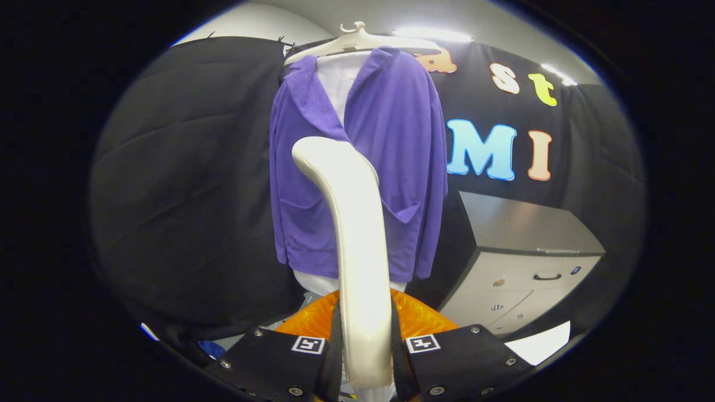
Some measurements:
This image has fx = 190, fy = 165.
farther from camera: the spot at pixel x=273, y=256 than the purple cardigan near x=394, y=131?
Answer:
yes
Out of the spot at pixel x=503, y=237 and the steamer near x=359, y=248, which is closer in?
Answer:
the steamer near x=359, y=248
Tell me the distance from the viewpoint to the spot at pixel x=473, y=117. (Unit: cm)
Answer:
69.7 centimetres
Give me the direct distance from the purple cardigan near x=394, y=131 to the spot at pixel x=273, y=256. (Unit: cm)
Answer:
106.2 centimetres
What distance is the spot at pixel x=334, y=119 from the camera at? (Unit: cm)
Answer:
30.9 centimetres
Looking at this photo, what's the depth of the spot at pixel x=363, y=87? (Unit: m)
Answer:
0.280 metres
